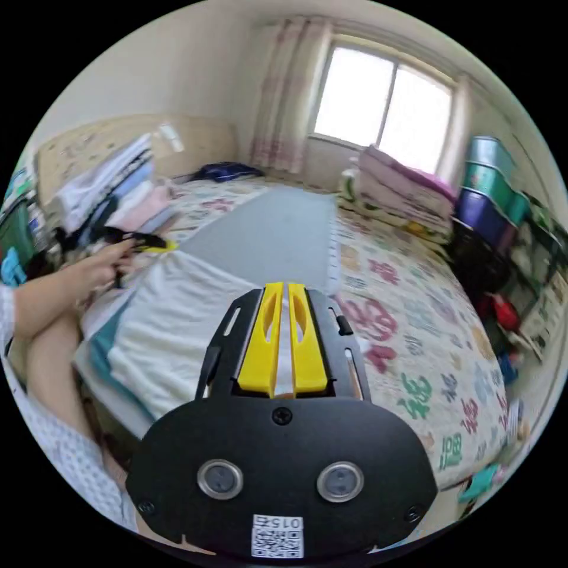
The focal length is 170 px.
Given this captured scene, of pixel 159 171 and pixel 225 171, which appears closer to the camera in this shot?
pixel 159 171

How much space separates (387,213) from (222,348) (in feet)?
4.38

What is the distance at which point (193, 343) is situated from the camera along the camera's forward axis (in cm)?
26.9

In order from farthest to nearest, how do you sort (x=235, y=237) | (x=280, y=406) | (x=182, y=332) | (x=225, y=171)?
(x=225, y=171)
(x=235, y=237)
(x=182, y=332)
(x=280, y=406)

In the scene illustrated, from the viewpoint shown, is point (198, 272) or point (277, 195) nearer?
point (198, 272)

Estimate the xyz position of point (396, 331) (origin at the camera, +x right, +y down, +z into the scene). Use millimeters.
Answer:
(315, 121, 387)

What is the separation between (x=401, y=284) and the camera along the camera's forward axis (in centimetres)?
55.3

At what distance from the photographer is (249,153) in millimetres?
1536

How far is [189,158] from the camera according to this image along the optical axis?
1.12m

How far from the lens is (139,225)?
0.42m

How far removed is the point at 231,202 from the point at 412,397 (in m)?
1.09

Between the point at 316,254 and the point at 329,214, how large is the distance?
20.63 inches

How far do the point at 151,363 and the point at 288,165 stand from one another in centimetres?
192.1

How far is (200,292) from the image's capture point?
34.8cm

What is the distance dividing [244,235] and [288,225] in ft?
0.72

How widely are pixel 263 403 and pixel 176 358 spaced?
0.28 meters

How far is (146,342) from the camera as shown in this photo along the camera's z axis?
24.2cm

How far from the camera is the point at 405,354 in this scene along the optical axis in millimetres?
339

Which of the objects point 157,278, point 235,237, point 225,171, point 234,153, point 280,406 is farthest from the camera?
point 234,153

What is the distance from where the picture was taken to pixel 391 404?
0.825 ft

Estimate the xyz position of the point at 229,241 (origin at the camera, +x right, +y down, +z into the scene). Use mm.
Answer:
(-173, -153, 524)

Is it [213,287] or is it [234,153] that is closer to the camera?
[213,287]

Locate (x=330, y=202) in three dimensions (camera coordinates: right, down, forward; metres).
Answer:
(0.371, -0.648, 1.154)
